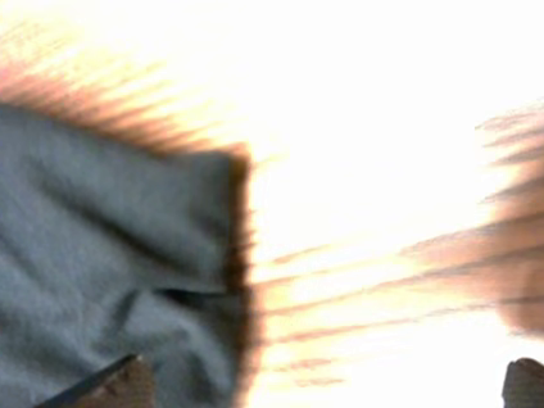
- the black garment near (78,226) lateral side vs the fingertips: left
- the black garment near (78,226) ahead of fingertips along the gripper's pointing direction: 6.8cm
